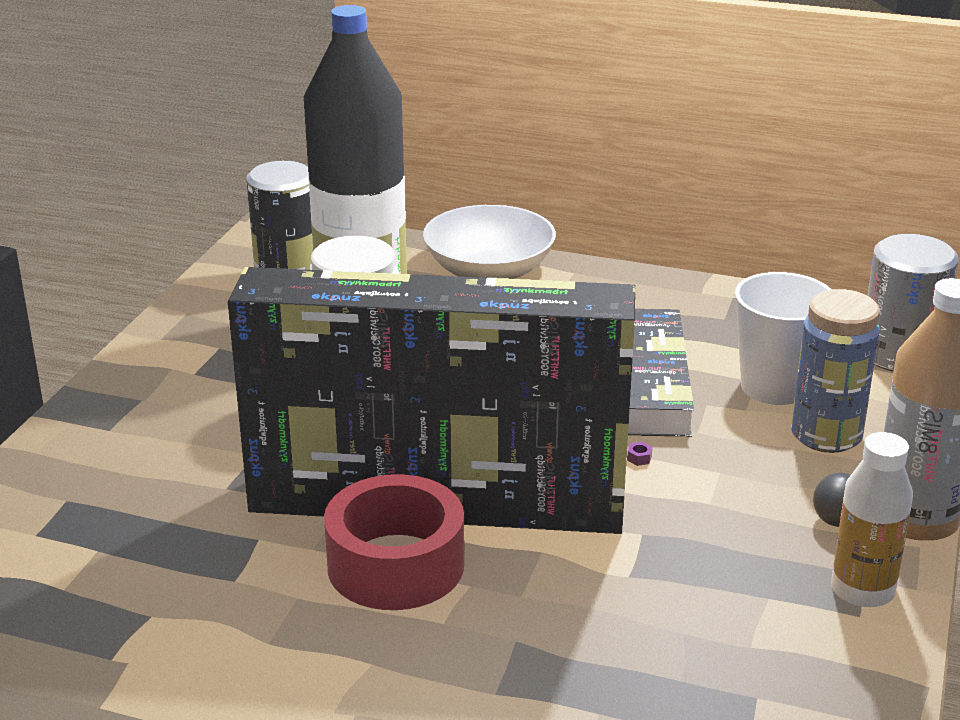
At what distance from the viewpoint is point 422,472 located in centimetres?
119.1

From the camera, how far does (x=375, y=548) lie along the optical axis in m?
1.11

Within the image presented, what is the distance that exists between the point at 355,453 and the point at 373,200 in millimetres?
291

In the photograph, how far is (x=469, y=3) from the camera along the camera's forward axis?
5.951 feet

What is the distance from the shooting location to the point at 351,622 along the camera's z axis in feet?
3.66

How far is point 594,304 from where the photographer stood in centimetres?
112.3

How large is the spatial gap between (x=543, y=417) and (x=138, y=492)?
1.140ft

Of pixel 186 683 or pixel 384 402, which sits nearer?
pixel 186 683

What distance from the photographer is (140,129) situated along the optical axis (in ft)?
13.40

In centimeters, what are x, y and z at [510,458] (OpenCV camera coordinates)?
(2.3, 7.6, 117.6)

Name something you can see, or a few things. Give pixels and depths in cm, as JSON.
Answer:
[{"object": "bottle", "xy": [873, 524], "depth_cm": 109.1}, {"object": "jar", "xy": [835, 370], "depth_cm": 125.2}]

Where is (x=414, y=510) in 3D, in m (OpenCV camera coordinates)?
(-0.051, 0.117, 1.188)

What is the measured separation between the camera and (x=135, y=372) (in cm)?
141.3

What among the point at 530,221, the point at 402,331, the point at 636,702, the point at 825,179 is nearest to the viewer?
the point at 636,702

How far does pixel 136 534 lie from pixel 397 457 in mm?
216

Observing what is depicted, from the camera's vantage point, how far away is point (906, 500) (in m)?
1.09

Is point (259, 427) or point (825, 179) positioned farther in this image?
point (825, 179)

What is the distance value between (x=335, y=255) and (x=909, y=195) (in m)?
0.77
